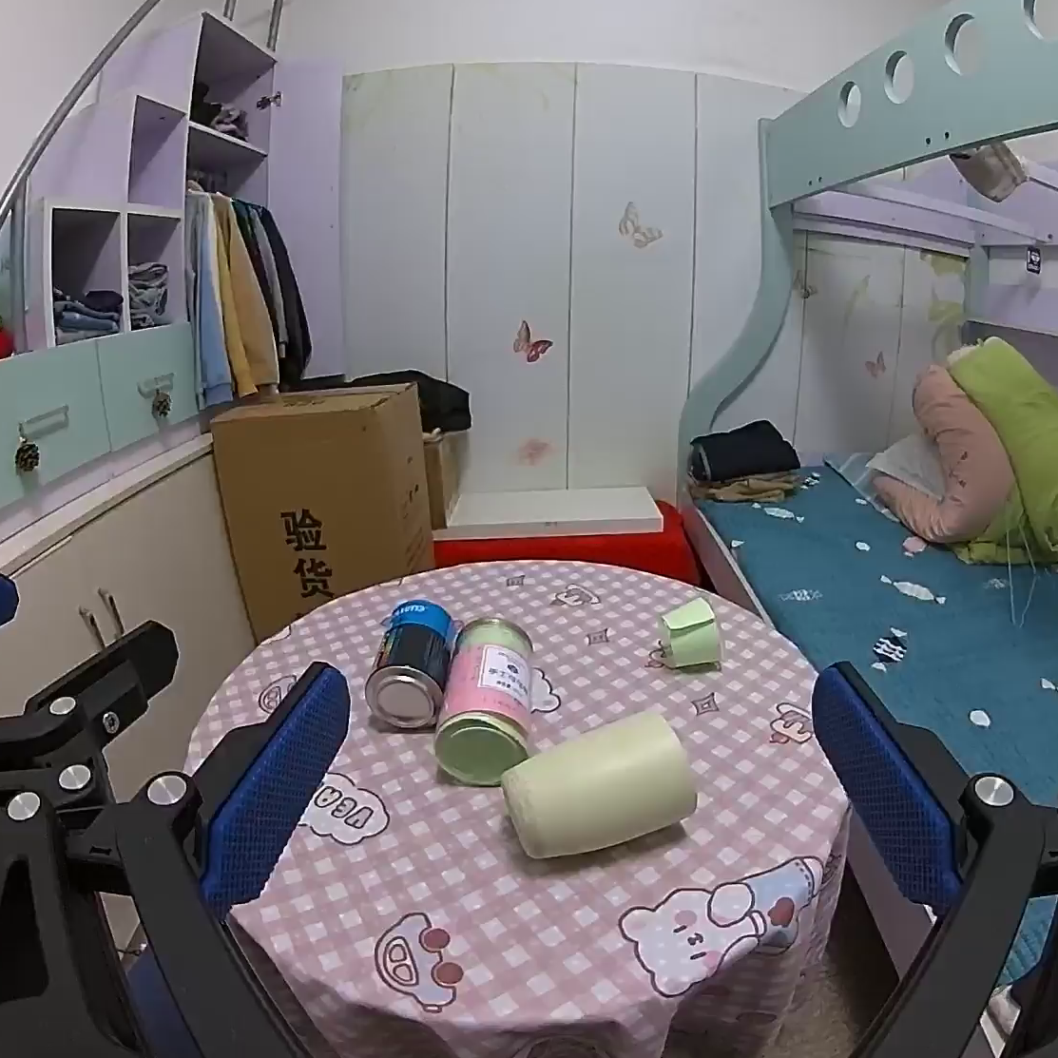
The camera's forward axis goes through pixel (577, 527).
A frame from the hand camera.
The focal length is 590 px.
Query: xyz of the pink-and-green canister relative to the camera, in cm, axes x right, y down, z forward.
Result: (-6.4, 14.3, 37.3)
